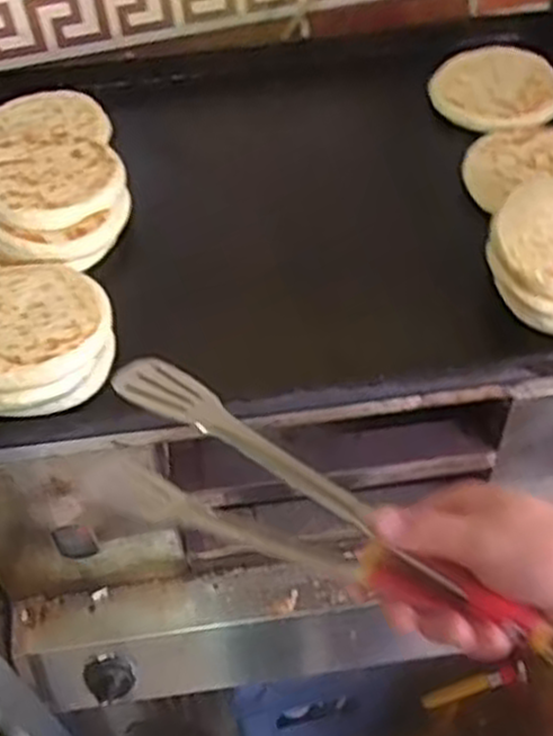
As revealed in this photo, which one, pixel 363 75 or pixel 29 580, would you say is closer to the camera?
pixel 29 580

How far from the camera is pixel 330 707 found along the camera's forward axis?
1.401 metres

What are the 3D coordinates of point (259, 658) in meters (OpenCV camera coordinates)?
(-0.027, 0.453, 1.290)

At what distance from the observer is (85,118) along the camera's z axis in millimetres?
942

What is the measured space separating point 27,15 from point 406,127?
1.470 ft

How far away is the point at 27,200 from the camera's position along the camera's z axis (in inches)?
30.89

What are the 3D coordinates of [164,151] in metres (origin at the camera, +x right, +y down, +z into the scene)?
(-0.115, -0.219, 0.939)

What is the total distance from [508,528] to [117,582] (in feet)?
1.673

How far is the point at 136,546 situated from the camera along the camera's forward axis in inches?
31.38

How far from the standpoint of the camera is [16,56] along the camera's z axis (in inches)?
41.81

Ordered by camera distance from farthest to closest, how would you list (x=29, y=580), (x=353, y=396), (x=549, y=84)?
(x=549, y=84) → (x=29, y=580) → (x=353, y=396)

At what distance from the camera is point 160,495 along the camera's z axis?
0.543 metres

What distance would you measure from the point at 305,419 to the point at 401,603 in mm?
229

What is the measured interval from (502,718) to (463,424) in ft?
1.591

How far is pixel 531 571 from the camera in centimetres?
43.2

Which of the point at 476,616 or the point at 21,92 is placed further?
the point at 21,92

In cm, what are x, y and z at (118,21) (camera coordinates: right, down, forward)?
(-18.0, -38.9, 106.3)

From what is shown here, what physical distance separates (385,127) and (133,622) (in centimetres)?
57.9

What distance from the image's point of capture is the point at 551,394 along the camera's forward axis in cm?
70.7

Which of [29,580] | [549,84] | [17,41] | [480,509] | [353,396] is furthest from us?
[17,41]

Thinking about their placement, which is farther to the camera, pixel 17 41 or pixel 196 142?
pixel 17 41

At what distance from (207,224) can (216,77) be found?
19.6cm

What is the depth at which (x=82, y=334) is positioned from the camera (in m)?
0.674
